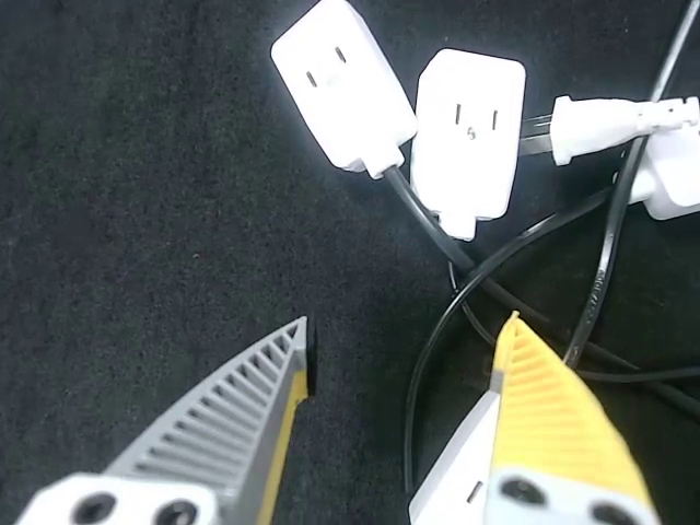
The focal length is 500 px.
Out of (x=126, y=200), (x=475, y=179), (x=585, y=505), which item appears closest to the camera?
(x=585, y=505)

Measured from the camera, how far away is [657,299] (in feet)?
0.531

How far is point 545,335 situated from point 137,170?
0.146 metres

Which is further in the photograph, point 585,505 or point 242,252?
point 242,252

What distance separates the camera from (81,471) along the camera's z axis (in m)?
0.156

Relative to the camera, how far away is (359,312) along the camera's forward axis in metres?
0.162

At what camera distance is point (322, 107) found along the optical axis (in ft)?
0.508

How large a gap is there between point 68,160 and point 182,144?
0.130 feet

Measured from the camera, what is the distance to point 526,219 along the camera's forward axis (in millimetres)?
167

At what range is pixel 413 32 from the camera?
17.9 centimetres

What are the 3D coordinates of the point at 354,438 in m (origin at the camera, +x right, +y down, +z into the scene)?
(0.005, 0.057, 0.156)

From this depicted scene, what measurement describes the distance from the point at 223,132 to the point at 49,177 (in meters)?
0.061

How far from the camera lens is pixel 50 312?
0.164 m

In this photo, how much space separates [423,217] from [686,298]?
91mm

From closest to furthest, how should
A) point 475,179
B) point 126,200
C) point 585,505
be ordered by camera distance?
point 585,505
point 475,179
point 126,200

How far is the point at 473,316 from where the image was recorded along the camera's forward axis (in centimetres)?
16.1

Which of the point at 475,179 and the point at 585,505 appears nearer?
the point at 585,505

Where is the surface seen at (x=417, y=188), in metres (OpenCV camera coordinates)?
(0.024, -0.021, 0.153)

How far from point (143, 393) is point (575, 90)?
0.583 ft

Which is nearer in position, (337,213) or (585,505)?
(585,505)

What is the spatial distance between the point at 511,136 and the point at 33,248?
15.9 centimetres

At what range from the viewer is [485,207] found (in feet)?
0.494

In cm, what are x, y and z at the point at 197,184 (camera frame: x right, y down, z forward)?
(-4.8, -2.5, 17.1)
